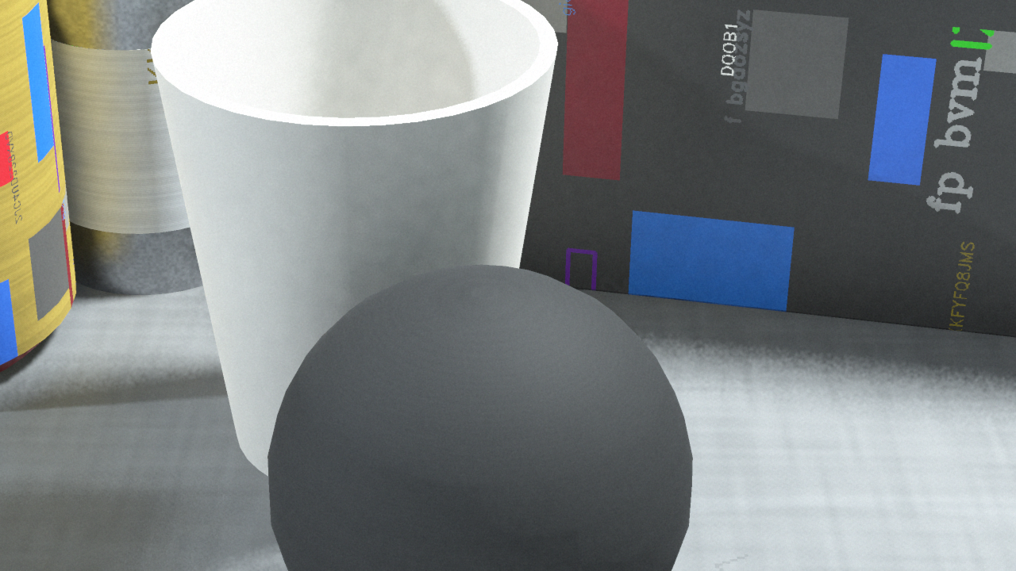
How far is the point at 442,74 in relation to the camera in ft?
1.244

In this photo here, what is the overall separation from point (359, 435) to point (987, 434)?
15.3 cm

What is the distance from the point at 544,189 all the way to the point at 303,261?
0.328 ft

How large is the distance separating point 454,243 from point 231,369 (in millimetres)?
53

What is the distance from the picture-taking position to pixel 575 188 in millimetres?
422

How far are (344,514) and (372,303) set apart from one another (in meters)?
0.035

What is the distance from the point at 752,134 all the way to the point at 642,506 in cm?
13.6

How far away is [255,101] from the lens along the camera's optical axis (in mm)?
376

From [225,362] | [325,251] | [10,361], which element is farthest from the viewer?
[10,361]

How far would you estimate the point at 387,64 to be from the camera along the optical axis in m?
0.382

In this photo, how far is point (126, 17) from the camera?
0.398m

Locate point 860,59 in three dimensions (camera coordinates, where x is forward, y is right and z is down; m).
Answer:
(0.396, 0.070, -0.045)

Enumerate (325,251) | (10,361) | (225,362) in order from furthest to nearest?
1. (10,361)
2. (225,362)
3. (325,251)

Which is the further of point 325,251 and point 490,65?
point 490,65

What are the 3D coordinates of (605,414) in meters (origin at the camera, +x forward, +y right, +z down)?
(0.289, 0.014, 0.019)

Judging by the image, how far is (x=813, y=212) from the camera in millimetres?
414

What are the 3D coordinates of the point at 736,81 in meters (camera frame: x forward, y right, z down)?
(0.403, 0.046, -0.041)

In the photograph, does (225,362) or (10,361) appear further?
(10,361)

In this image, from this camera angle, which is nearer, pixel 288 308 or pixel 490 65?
pixel 288 308

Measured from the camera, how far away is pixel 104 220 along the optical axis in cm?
42.1

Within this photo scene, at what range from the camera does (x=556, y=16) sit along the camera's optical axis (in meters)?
0.404

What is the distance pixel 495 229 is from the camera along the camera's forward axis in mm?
344

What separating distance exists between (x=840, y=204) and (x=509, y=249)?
0.092 m
